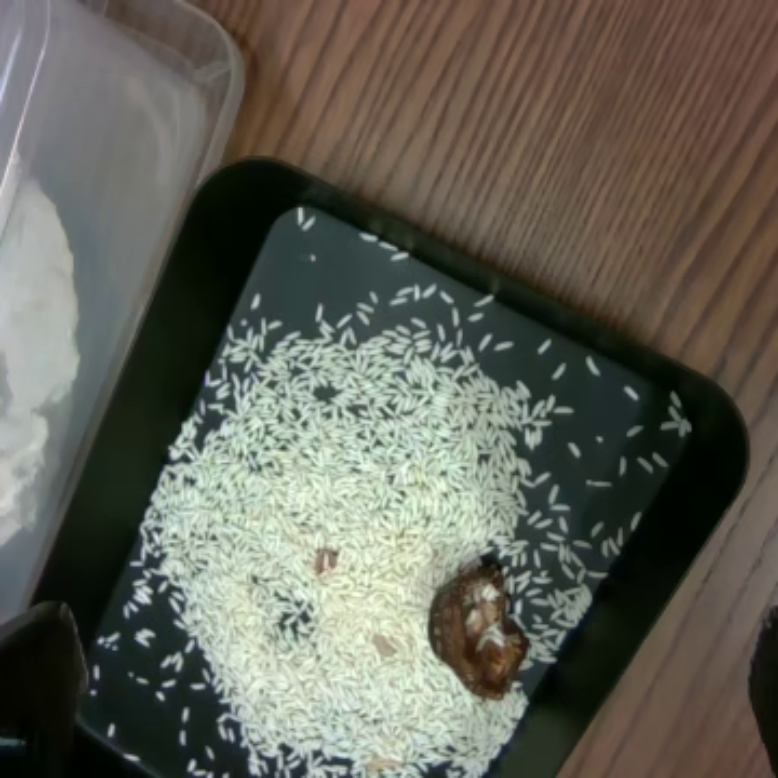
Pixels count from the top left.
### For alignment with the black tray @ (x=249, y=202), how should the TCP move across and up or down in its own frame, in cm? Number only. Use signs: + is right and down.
[-5.7, -2.9]

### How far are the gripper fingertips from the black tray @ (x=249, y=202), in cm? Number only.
18.5

